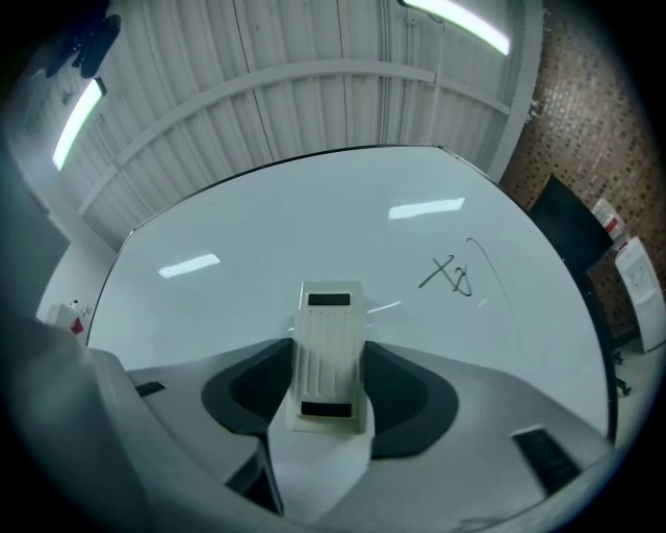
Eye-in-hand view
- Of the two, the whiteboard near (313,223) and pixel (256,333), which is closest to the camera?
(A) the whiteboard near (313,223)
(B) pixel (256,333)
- B
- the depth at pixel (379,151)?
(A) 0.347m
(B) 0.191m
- A
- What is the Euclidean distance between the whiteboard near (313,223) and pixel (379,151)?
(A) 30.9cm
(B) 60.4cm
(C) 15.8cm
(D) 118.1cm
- A
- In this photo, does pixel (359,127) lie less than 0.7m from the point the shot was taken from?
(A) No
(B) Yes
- A
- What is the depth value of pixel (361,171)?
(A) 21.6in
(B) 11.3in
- B
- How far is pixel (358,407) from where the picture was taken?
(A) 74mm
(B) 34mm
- A
